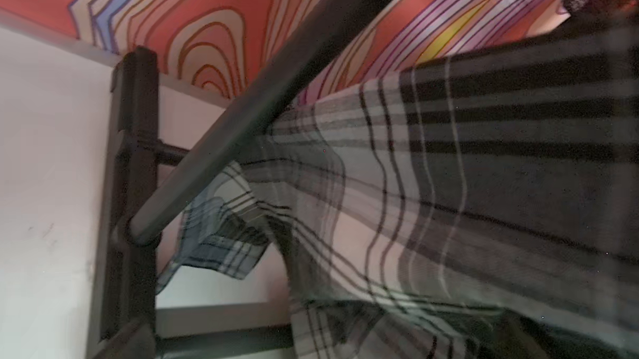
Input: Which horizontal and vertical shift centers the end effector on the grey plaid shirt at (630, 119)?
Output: Right 2.3 inches, then up 2.4 inches
